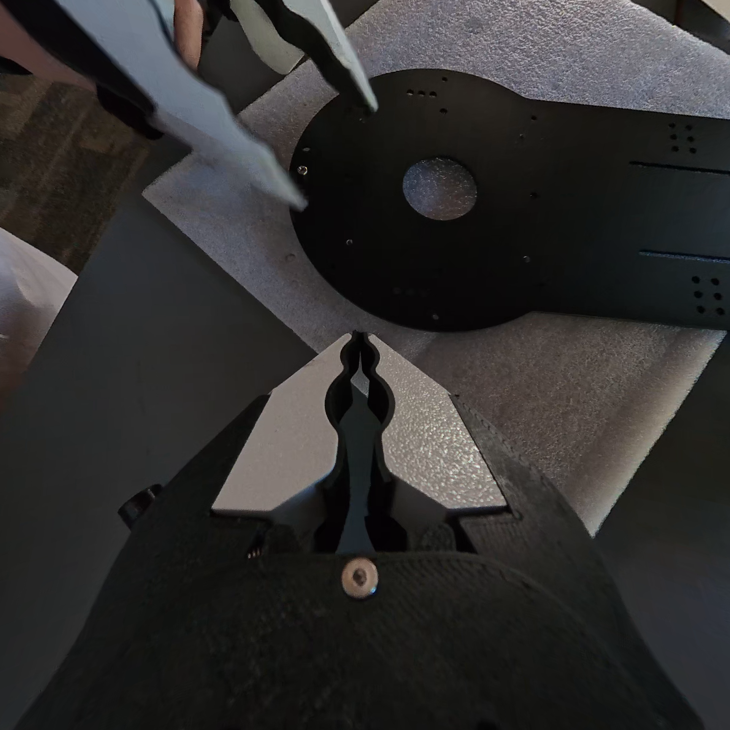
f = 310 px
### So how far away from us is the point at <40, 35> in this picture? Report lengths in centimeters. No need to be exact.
around 10 centimeters

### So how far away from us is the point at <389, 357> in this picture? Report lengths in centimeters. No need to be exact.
around 11 centimeters

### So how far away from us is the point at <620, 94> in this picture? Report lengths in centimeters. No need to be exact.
around 19 centimeters

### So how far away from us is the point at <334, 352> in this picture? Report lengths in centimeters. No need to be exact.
around 12 centimeters

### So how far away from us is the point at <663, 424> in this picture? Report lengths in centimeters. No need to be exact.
around 14 centimeters

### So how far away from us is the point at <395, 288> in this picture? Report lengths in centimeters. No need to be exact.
around 15 centimeters

